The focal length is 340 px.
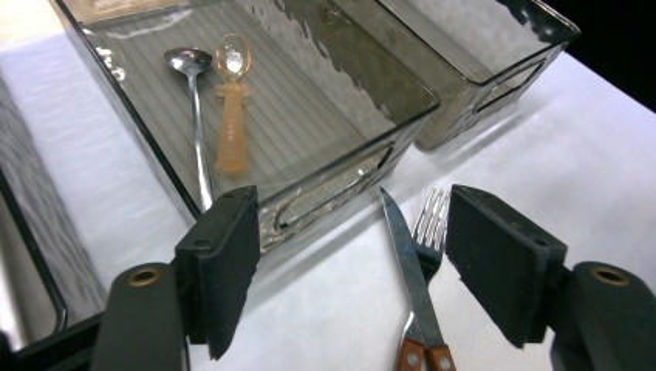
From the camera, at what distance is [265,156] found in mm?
246

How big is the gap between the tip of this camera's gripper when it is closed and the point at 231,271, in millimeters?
51

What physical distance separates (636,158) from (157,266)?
42.9 cm

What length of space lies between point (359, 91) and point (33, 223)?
20.5 centimetres

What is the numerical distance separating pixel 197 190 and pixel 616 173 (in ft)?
1.207

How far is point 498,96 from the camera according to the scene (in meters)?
0.286

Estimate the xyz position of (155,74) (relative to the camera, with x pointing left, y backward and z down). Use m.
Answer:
(0.138, -0.266, -0.089)

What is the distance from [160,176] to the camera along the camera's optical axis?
0.221 m

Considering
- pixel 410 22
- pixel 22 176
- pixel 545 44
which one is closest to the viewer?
pixel 22 176

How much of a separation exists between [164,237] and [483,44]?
1.145ft

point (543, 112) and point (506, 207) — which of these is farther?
point (543, 112)

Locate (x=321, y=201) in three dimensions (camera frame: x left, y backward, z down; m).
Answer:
(0.004, -0.197, 0.009)

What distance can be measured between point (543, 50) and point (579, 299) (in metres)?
0.259

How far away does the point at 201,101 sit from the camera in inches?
10.33

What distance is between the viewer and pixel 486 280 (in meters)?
0.084

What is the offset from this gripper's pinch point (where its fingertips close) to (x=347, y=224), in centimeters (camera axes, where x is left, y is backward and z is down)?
(-0.4, -11.8, 1.9)

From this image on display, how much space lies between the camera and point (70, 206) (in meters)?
0.203

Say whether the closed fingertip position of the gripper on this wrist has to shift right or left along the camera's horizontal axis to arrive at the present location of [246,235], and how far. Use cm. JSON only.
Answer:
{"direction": "left", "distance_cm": 3.1}

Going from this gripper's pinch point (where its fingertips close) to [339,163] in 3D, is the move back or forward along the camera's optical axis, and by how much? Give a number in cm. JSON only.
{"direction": "forward", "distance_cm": 5.0}

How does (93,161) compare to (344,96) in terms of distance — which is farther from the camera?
(344,96)

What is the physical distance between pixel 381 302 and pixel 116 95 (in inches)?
7.27

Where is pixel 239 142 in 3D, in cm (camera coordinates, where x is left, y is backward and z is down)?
(6.1, -23.3, -3.0)

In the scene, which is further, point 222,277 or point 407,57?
point 407,57

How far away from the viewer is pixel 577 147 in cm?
32.0

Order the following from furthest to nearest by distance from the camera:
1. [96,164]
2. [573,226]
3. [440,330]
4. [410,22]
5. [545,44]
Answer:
[410,22]
[545,44]
[573,226]
[96,164]
[440,330]

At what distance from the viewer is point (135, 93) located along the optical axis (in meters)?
0.254

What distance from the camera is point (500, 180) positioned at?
0.919 feet
